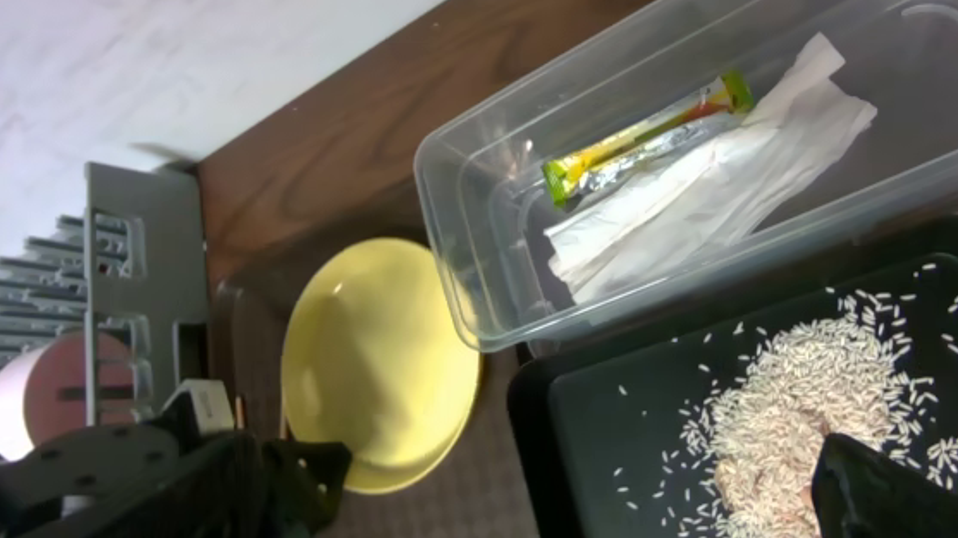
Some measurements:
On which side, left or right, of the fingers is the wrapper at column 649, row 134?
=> right
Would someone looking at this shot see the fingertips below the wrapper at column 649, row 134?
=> yes
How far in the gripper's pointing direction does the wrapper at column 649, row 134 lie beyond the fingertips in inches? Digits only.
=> 10.9
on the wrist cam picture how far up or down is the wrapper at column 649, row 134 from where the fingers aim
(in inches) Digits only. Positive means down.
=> -0.4
